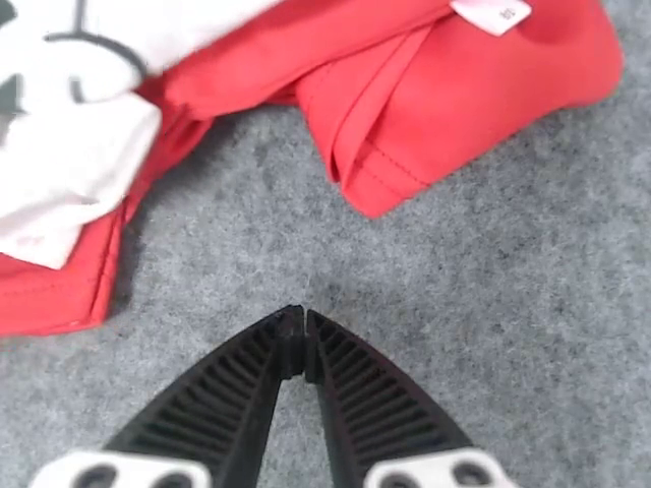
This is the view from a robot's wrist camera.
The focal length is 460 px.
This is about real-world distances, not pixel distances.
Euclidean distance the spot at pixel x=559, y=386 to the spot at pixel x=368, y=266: 67 mm.
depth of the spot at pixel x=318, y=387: 109 mm.
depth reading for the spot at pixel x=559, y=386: 137 mm.
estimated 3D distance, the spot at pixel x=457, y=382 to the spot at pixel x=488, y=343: 15 mm.
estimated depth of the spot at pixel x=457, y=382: 137 mm.
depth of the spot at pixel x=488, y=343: 138 mm.
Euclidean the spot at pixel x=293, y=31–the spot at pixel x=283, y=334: 75 mm.
